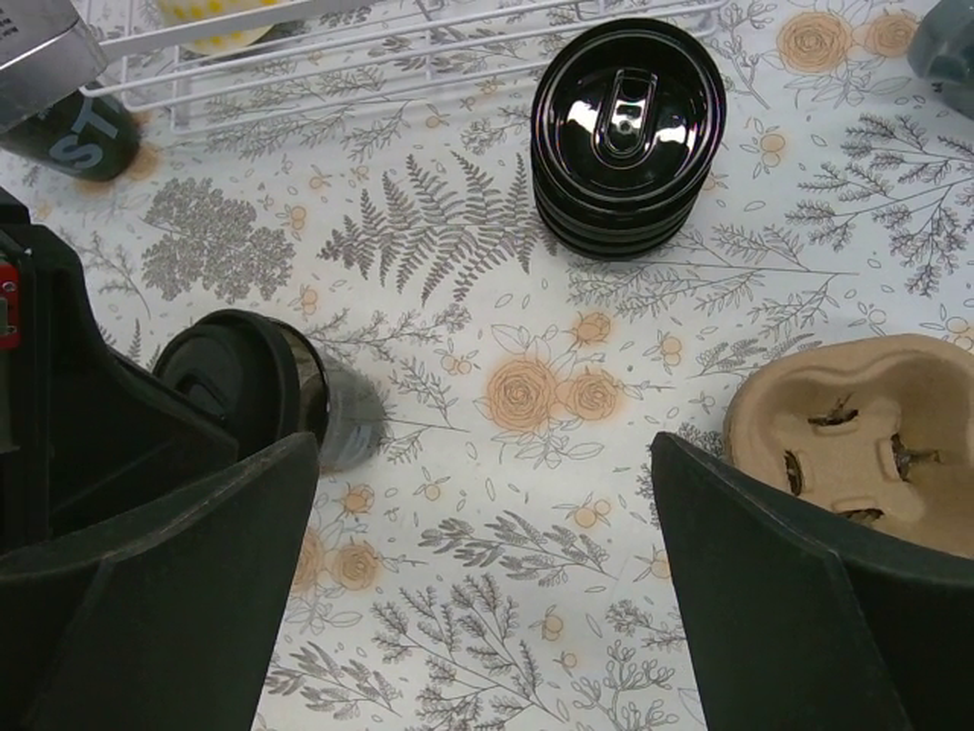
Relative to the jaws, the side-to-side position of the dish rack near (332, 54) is 109 millimetres left.
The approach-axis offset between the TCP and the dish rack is 355 millimetres.
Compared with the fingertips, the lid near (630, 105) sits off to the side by 71 millimetres right.
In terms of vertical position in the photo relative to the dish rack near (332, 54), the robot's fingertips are further down.
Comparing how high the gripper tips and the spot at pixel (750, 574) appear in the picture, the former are higher.
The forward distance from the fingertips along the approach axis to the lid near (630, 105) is 206 millimetres.
